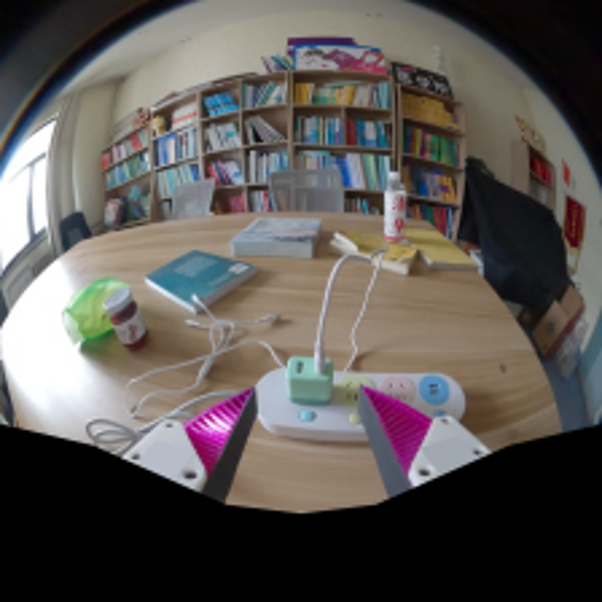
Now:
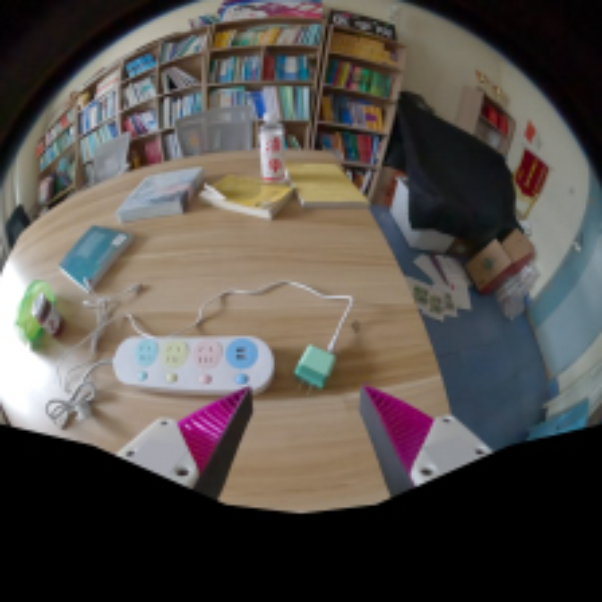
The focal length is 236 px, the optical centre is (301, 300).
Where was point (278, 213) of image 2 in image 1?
[411, 270]
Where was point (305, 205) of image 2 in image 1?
[431, 265]
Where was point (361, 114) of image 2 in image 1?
[435, 185]
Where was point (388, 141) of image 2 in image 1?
[461, 213]
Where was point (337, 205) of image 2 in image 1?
[456, 267]
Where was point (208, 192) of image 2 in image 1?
[339, 241]
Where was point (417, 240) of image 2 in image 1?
hidden
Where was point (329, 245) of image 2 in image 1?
[463, 301]
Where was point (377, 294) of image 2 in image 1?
[509, 341]
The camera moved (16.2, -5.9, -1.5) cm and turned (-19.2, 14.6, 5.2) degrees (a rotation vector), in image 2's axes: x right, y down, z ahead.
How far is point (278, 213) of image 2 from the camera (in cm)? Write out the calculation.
Same point in image 1: (411, 270)
Lens distortion: too large to triangulate
Estimated depth ≈ 51.3 cm
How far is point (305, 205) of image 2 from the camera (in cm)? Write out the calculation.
Same point in image 1: (431, 265)
Lens distortion: too large to triangulate
Estimated depth ≈ 52.9 cm
